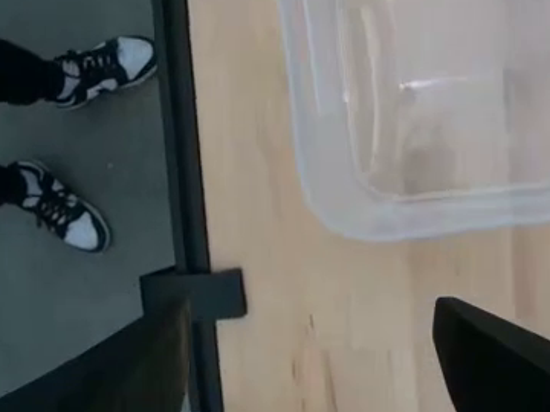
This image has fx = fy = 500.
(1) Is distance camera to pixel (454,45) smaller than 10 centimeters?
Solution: no
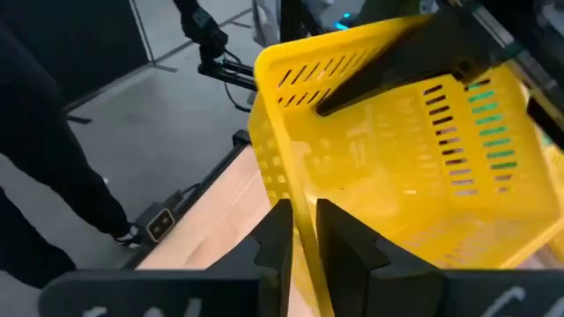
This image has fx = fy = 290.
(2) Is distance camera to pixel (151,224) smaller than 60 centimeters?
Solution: yes
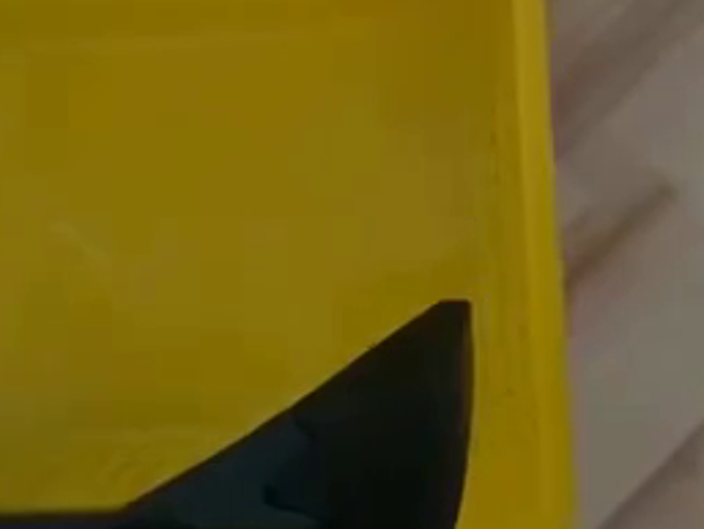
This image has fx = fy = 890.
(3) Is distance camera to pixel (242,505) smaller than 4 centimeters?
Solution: no
